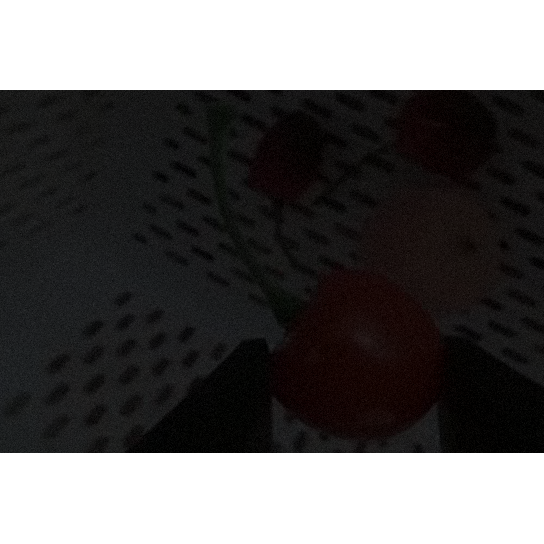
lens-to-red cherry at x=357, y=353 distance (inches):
4
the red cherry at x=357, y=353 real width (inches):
1
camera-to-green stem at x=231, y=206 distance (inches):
8
